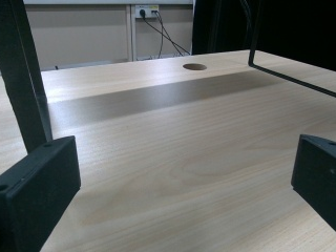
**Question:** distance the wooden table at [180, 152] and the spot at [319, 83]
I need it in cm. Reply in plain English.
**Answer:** Taking depth into account, the wooden table at [180, 152] and the spot at [319, 83] are 40.9 cm apart.

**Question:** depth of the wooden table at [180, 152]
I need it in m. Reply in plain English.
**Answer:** The camera sees the wooden table at [180, 152] at a depth of 0.270 m.

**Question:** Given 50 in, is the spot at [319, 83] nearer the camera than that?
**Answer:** yes

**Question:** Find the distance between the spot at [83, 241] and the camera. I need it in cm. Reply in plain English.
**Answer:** From where the picture was taken, the spot at [83, 241] is about 16.9 cm away.

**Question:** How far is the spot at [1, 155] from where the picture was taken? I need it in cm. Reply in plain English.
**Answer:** Relative to the camera, the spot at [1, 155] sits at a depth of 26.2 cm.

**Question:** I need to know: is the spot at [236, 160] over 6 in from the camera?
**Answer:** yes

